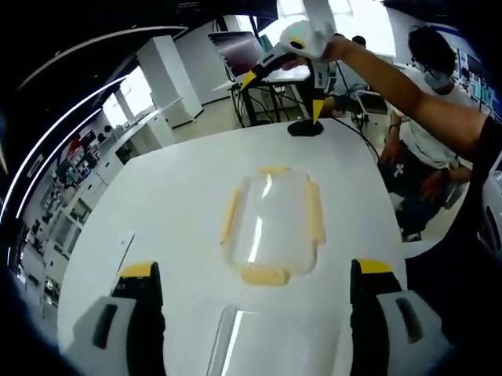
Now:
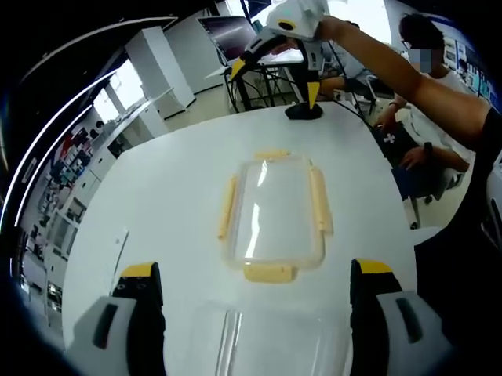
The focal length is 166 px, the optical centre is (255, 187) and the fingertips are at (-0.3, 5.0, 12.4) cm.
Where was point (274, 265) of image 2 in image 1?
[268, 270]
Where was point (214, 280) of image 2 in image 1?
[214, 281]
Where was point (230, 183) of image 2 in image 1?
[233, 195]
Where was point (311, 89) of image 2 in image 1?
[315, 106]
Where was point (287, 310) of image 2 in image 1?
[279, 312]
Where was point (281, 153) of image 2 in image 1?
[281, 168]
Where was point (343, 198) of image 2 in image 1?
[337, 211]
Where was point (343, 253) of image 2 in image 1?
[335, 261]
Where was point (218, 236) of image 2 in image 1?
[219, 242]
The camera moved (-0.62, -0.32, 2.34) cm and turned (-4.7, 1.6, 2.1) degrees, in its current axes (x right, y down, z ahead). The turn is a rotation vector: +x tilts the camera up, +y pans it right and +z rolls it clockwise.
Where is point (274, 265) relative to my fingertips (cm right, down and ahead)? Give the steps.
Same point in image 1: (268, 270)
Lens distortion: too large to triangulate
Estimated depth ≈ 19.2 cm
Right of the camera ≈ 2.4 cm
Down from the camera ≈ 9.9 cm
From the fingertips = (right, down, depth) − fingertips = (2.4, 9.9, 19.2) − (-0.3, 5.0, 12.4) = (2.7, 4.9, 6.8) cm
Between the fingers? no
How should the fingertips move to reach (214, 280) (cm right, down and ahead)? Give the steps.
Same point in image 1: (214, 281)
Lens distortion: too large to triangulate
Estimated depth ≈ 20.5 cm
Right of the camera ≈ -5.8 cm
Down from the camera ≈ 13.3 cm
From the fingertips = (right, down, depth) − fingertips = (-5.8, 13.3, 20.5) − (-0.3, 5.0, 12.4) = (-5.5, 8.3, 8.1) cm
Between the fingers? no
